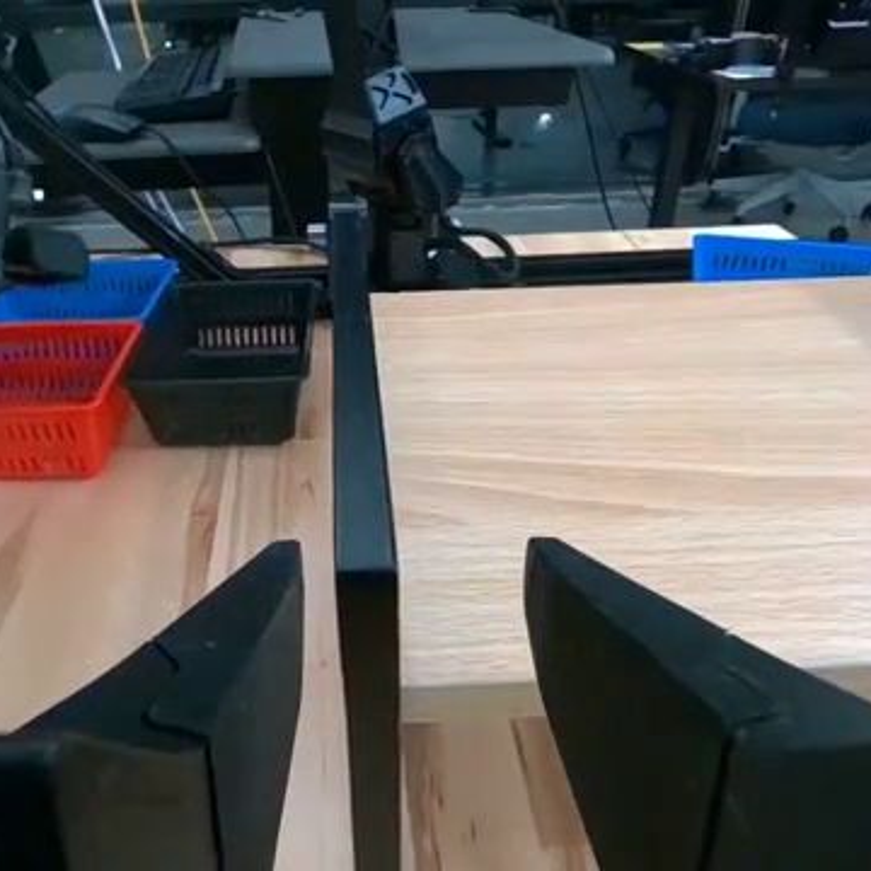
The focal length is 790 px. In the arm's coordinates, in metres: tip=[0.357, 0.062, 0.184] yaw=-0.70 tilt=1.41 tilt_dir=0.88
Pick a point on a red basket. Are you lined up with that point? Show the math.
Red basket: at (30, 422)
Where the gripper would land if lowered vertically: (424, 798)
Gap right in the picture ≈ -0.204 m
Gap up in the picture ≈ 0.320 m
Picture right, in the arm's axes = (cos(yaw), sin(yaw)) = (cos(-0.70), sin(-0.70)) = (0.765, -0.644)
Picture up, in the arm's axes = (-sin(yaw), cos(yaw)) = (0.644, 0.765)
Move = gap right · picture right + gap up · picture up = -0.204 · (0.765, -0.644) + 0.320 · (0.644, 0.765) = (0.050, 0.376) m
Goal = tip + move = (0.357, 0.062) + (0.050, 0.376) = (0.407, 0.438) m
Distance to move = √(0.050² + 0.376²) = 0.379 m
Lined up (within 0.02 m)? 0.379 ≥ 0.02, so no
